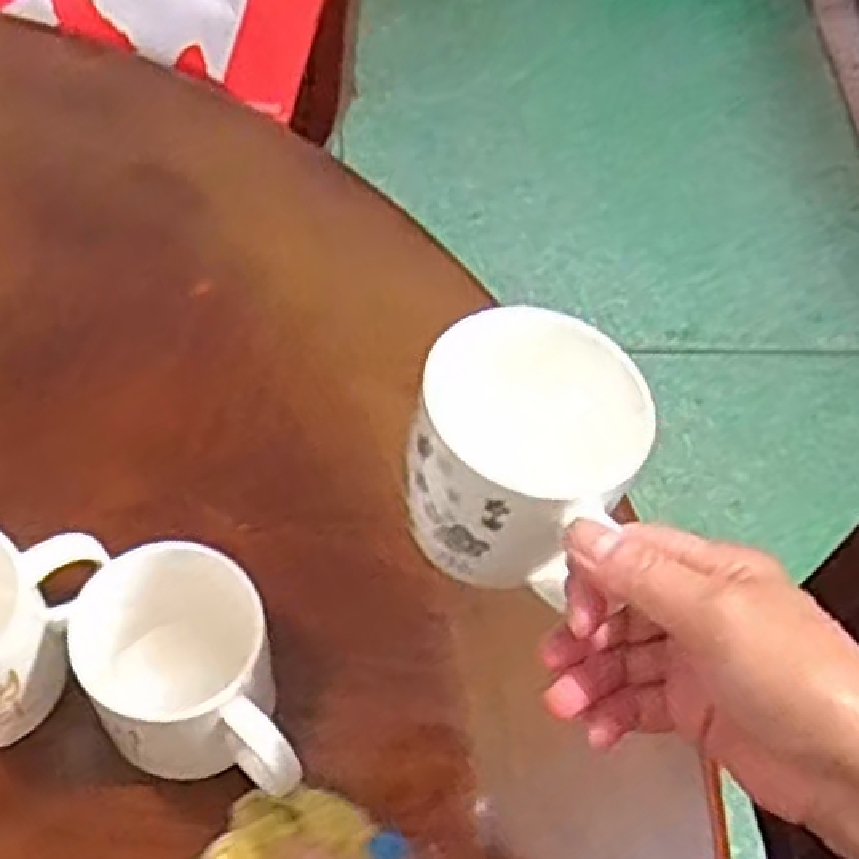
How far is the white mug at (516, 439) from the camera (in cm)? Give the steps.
Edges: (552, 309), (552, 606)
Real size: about 11.0 cm
Apparent size = 606 - 309 = 297 px
Focal length: about 1130 px
Depth = focal length * real size / apparent size = 1130 * 11.0 / 297 = 41.9 cm
